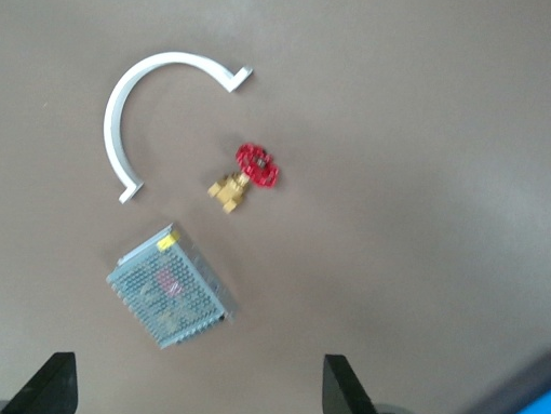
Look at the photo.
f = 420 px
the metal power supply @ x=170, y=301 measured width: 10.8 cm
viewer distance to the metal power supply @ x=170, y=301: 48.8 cm
